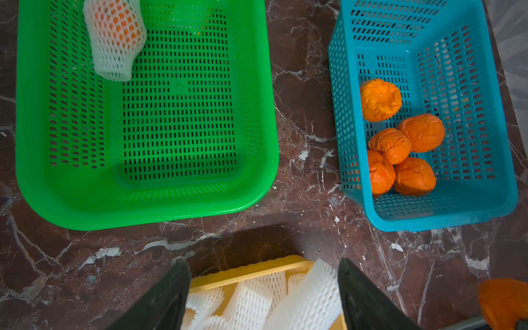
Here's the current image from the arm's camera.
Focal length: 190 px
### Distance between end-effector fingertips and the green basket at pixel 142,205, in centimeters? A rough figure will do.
About 18 centimeters straight-line.

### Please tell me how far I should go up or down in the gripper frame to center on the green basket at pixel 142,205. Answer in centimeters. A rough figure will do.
It's 5 centimeters down.

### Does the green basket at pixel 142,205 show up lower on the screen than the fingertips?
No.

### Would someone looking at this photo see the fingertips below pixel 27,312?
No.

